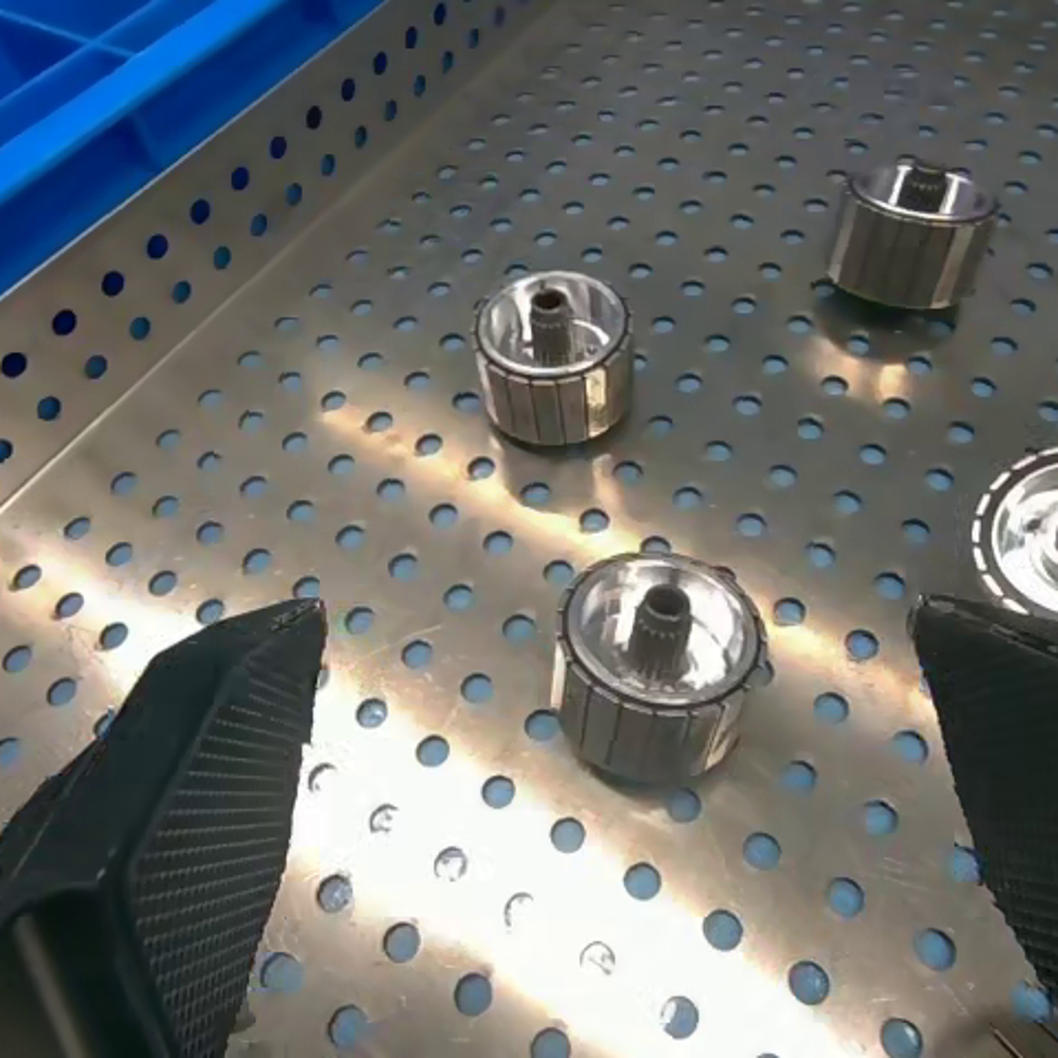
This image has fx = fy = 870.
1. How much jaw opening does the metal roller at [554, 342] require? [centimeters]
4 centimetres
2. What's the camera's distance to the metal roller at [554, 342]? [centimeters]
21 centimetres
